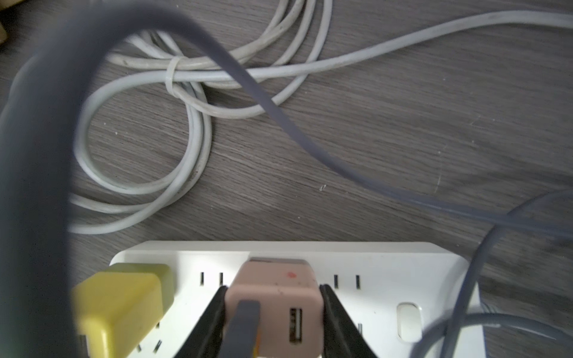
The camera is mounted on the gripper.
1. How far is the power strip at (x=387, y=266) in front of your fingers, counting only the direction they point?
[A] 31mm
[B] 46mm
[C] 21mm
C
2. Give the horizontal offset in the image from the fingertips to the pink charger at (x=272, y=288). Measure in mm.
left by 2mm
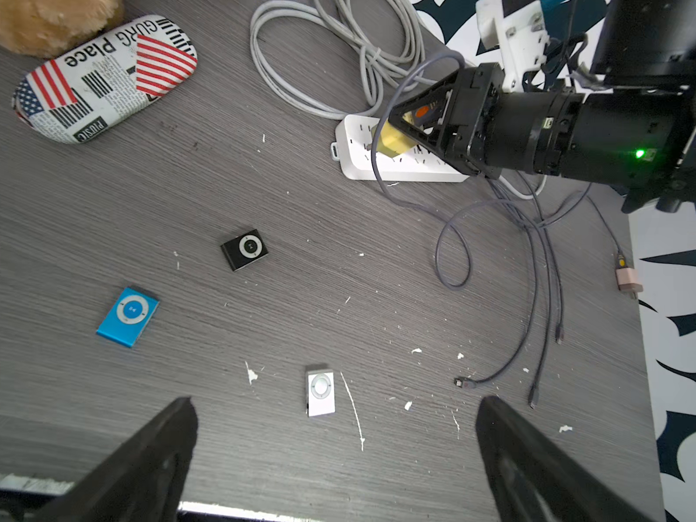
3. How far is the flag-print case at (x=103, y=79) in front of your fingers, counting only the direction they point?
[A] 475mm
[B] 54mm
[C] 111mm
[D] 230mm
D
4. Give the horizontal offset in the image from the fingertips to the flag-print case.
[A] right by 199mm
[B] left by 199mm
B
